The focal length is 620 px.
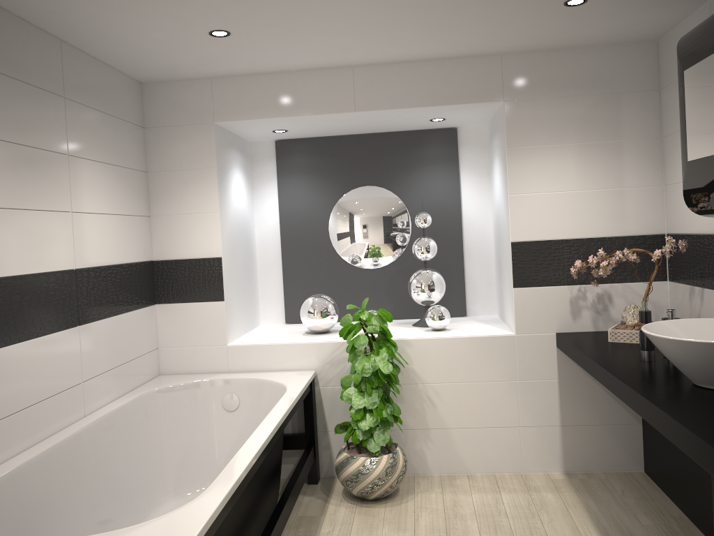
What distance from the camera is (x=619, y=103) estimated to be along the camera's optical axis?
11.9ft

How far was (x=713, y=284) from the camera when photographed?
3.07m

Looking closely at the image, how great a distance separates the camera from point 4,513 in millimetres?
2286

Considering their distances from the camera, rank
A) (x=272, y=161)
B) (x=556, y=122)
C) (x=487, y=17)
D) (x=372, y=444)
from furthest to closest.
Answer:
(x=272, y=161), (x=556, y=122), (x=372, y=444), (x=487, y=17)

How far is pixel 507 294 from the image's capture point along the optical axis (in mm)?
3939

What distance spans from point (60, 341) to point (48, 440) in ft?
1.46

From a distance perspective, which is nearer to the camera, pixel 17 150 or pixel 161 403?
pixel 17 150

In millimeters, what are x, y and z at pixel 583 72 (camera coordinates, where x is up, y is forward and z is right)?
(1029, 3644, 1338)

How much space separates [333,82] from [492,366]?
78.1 inches

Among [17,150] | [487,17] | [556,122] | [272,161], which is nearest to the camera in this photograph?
[17,150]

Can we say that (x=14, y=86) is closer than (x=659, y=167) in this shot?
Yes

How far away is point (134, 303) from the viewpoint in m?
3.64

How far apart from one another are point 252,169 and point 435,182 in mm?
1386

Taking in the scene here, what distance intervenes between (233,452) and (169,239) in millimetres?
1372

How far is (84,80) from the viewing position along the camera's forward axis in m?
3.22

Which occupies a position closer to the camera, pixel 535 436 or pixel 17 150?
pixel 17 150

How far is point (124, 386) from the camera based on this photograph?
3469 millimetres

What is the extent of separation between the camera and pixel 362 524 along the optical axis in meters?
3.20

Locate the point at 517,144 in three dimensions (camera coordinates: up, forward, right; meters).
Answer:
(0.61, 3.69, 0.96)

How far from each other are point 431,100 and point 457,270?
1.37 meters

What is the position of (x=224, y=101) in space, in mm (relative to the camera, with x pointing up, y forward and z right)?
(910, 3852, -824)

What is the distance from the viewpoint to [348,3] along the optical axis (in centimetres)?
275

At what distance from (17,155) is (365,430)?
2.18m
